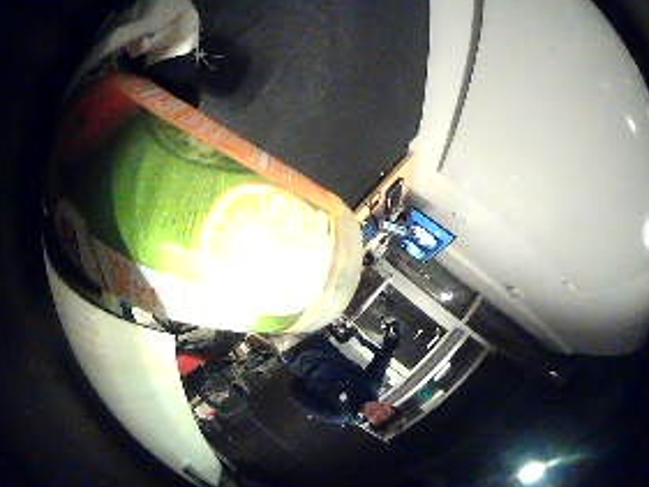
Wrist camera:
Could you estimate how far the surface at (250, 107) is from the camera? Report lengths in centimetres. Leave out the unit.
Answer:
20.9
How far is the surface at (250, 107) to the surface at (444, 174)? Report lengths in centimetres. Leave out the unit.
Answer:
104.4
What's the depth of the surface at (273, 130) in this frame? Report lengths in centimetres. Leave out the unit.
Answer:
26.3
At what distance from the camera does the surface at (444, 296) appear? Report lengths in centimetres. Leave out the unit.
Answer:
253.0
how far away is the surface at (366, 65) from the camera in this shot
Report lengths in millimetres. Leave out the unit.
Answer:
258
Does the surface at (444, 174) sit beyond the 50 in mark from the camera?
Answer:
no
